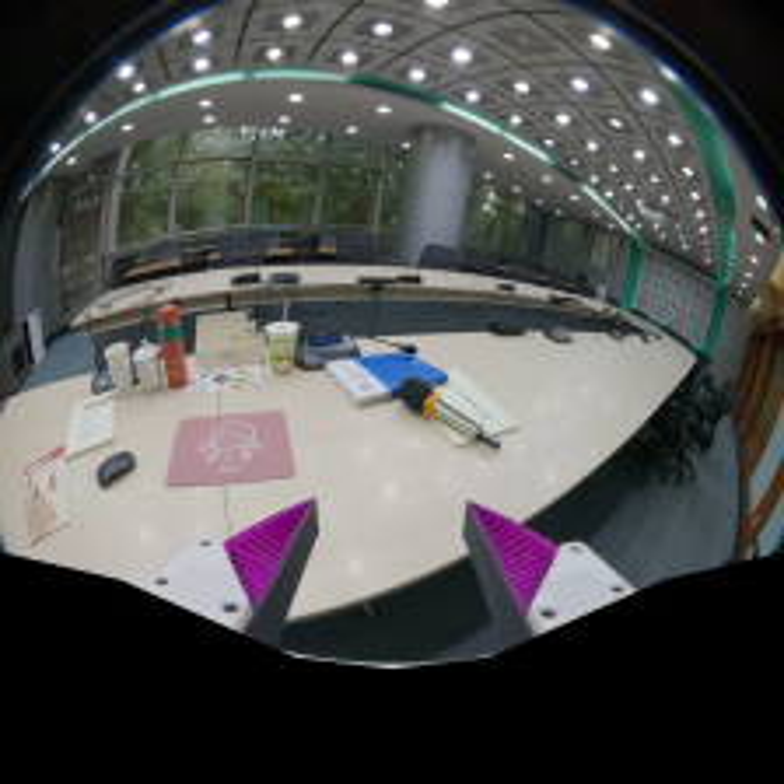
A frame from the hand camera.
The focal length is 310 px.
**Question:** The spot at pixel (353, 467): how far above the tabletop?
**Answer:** Its height is 0 mm.

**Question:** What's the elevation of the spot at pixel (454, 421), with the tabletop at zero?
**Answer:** It's 31 mm up.

